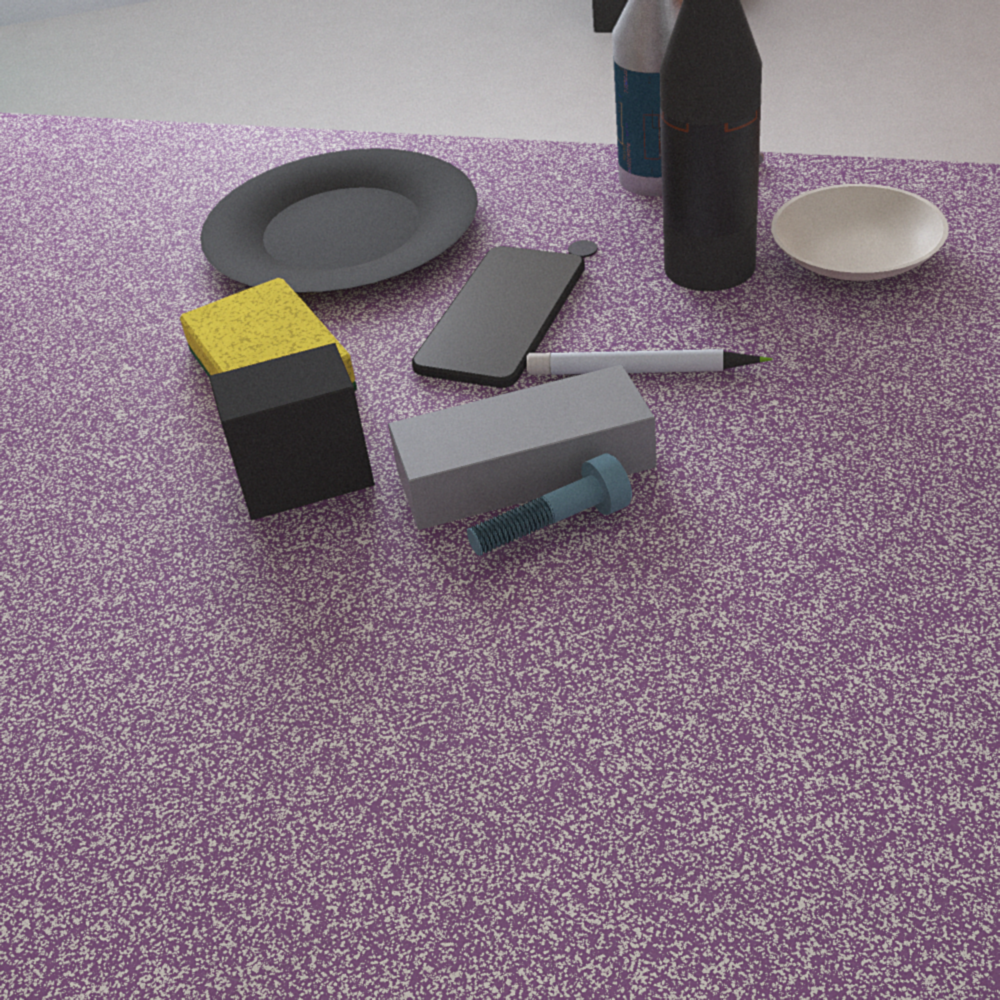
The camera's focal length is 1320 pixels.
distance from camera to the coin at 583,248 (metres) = 0.901
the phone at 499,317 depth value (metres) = 0.838
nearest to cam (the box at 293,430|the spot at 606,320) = box at 293,430
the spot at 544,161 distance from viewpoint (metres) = 1.004
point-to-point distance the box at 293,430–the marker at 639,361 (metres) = 0.215
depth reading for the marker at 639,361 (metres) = 0.784
